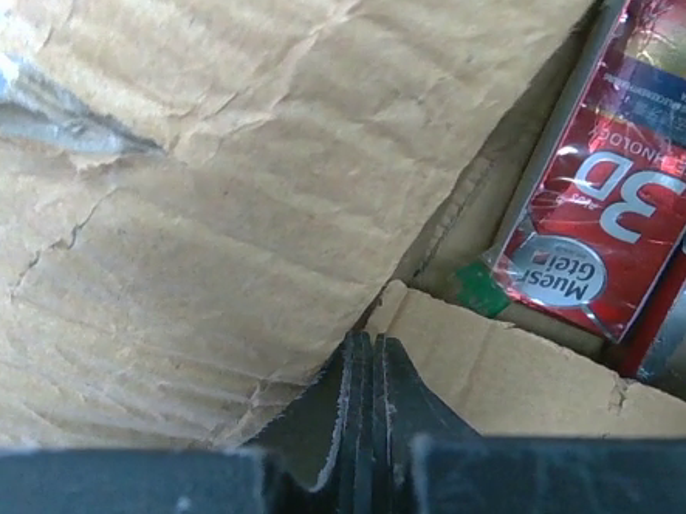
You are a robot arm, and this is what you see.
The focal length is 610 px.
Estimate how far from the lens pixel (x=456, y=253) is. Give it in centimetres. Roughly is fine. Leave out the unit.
24
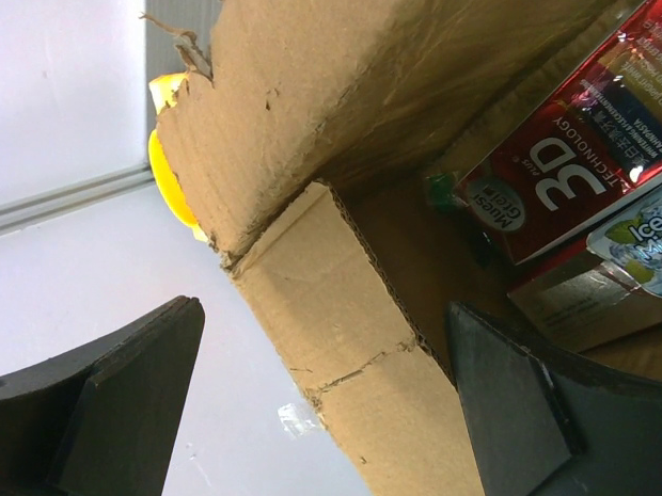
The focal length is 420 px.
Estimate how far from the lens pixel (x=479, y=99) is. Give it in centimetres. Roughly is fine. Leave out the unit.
20
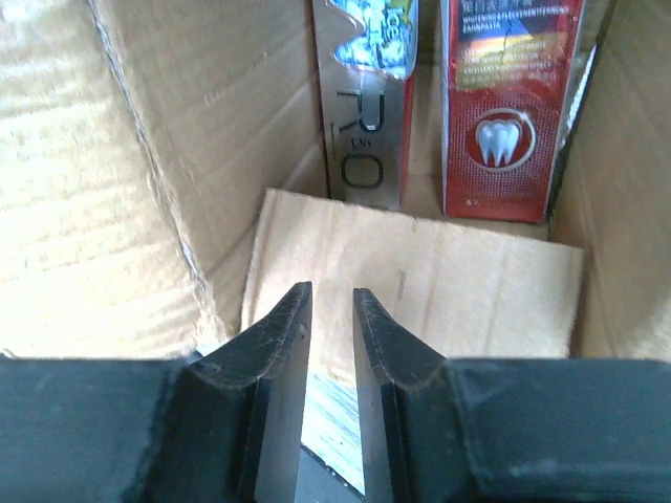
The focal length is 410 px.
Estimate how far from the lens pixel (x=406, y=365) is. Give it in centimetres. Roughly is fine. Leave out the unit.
8
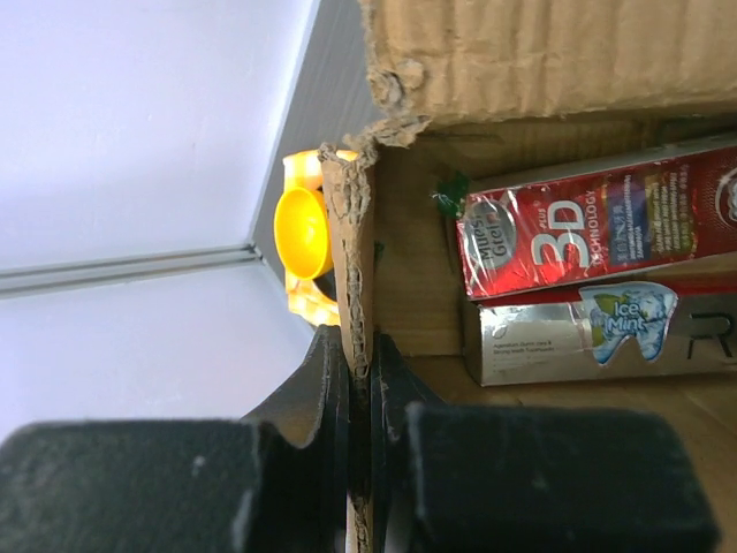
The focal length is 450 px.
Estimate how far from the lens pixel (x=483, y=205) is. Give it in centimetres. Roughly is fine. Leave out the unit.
22
